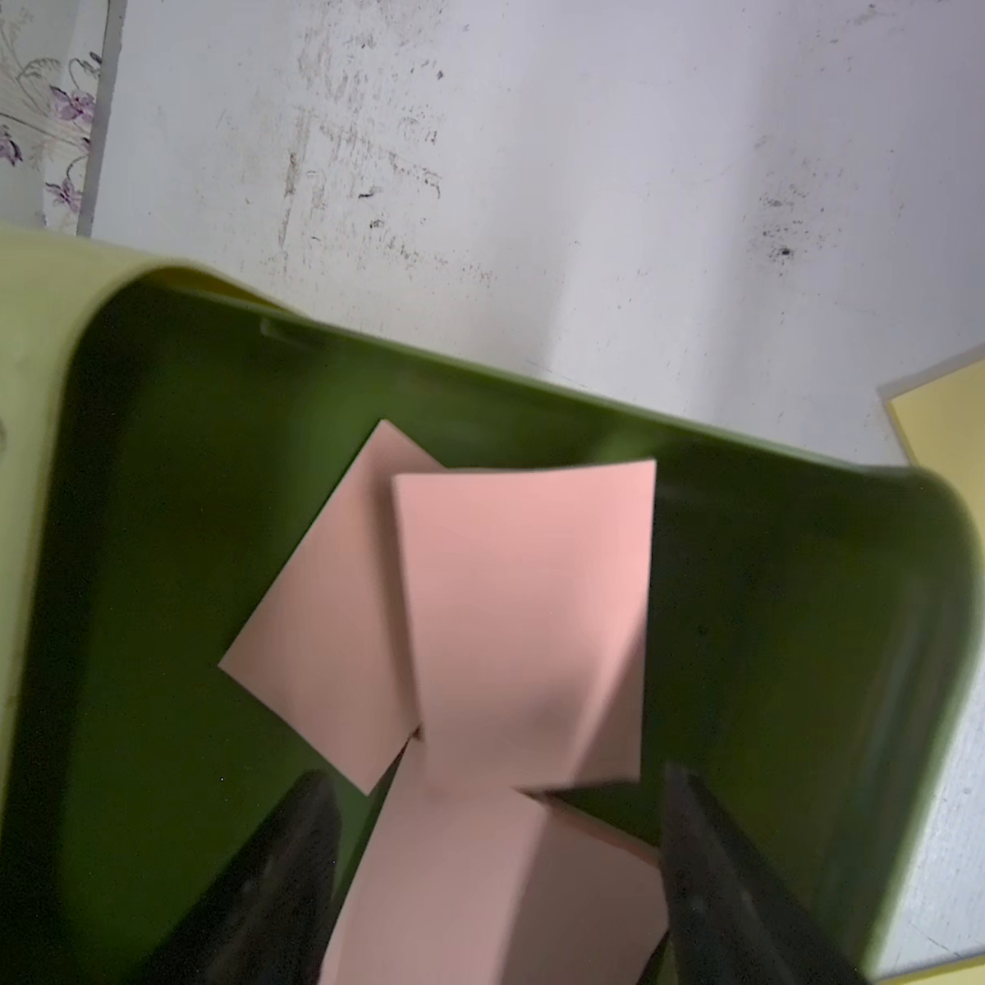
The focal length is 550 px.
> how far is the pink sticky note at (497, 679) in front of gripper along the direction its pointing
35 millimeters
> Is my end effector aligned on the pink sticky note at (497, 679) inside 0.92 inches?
yes
